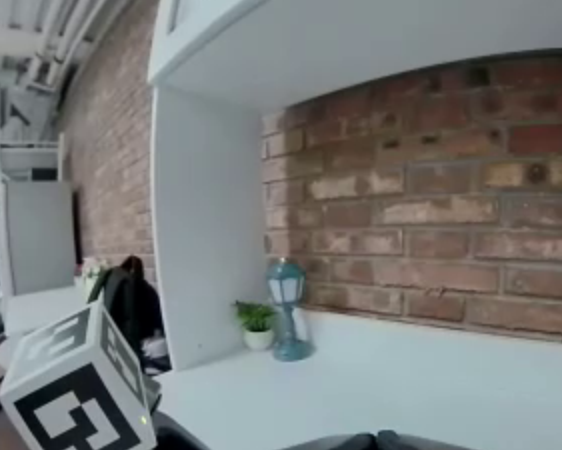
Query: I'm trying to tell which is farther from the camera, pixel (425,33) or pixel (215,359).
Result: That would be pixel (215,359).
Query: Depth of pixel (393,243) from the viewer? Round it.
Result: Looks like 0.56 m.
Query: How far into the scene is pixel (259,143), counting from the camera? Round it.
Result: About 0.72 m from the camera.
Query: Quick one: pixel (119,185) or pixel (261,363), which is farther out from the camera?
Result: Pixel (119,185) lies farther out.
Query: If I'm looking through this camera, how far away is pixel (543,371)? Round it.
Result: It's about 0.29 m away.
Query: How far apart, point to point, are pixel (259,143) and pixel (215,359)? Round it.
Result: The distance is about 0.48 m.
